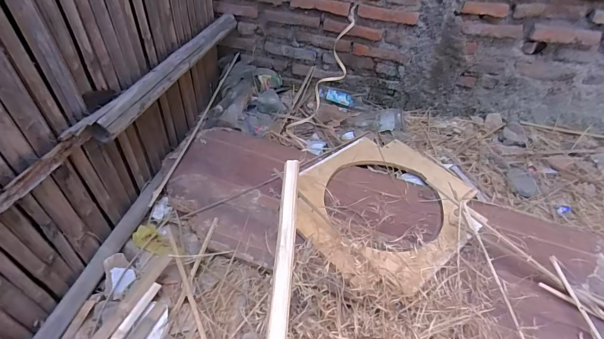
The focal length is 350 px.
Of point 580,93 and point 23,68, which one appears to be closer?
point 23,68

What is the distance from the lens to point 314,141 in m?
1.218

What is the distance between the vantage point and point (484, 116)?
1.324 meters

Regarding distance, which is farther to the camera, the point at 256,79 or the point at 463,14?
the point at 256,79

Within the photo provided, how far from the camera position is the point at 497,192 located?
3.473 feet

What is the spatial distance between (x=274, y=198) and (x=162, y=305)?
1.220ft

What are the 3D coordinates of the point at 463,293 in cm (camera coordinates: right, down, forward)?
(35.6, 27.5, 78.3)

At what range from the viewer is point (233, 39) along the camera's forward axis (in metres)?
1.357

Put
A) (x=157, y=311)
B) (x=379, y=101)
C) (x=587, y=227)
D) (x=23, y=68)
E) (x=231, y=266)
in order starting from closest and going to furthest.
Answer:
(x=23, y=68)
(x=157, y=311)
(x=231, y=266)
(x=587, y=227)
(x=379, y=101)

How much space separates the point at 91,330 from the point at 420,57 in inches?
47.81

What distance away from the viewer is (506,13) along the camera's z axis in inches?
44.12

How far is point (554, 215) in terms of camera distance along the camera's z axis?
1006 millimetres

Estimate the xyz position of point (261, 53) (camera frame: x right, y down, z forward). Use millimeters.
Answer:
(-158, -452, 1387)

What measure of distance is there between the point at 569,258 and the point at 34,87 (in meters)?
1.183

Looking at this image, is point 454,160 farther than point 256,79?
No

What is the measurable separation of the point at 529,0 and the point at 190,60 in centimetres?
103.8

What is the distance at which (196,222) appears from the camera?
36.74 inches

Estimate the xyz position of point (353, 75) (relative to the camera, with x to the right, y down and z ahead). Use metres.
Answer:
(0.198, -0.361, 1.352)

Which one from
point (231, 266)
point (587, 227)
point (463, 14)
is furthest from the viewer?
point (463, 14)

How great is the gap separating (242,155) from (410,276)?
1.825 ft

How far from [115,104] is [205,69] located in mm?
499

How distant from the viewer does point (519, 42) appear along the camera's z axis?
1180mm

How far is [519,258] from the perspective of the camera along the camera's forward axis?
82.4 cm
